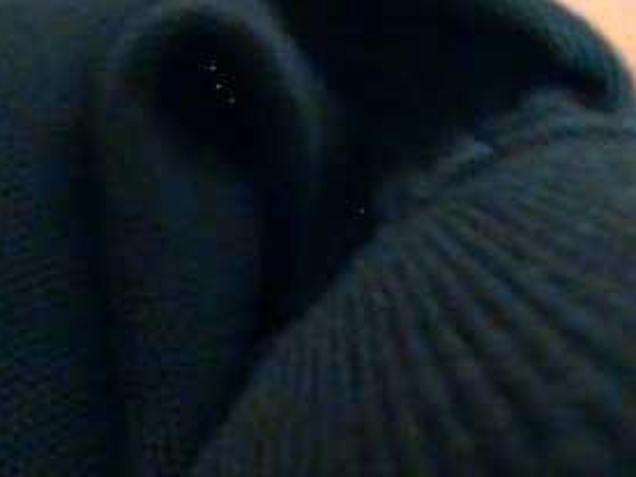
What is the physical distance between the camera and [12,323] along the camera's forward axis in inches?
3.41

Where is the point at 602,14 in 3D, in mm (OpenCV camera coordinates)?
(86, -69, 251)

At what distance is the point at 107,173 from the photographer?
0.094 metres

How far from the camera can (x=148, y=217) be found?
0.302 ft

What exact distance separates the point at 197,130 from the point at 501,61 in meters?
0.043

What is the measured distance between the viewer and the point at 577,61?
0.362 ft

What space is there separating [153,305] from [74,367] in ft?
0.040

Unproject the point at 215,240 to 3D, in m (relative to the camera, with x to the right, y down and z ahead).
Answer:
(-0.013, 0.000, 0.094)

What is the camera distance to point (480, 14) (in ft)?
0.363

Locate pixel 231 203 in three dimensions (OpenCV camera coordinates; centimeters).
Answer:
(-1.2, -0.4, 9.8)

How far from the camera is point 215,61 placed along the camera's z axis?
10.2 centimetres

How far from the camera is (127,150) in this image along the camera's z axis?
94 mm

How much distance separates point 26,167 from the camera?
0.323 ft

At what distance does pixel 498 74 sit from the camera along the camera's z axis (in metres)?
0.107
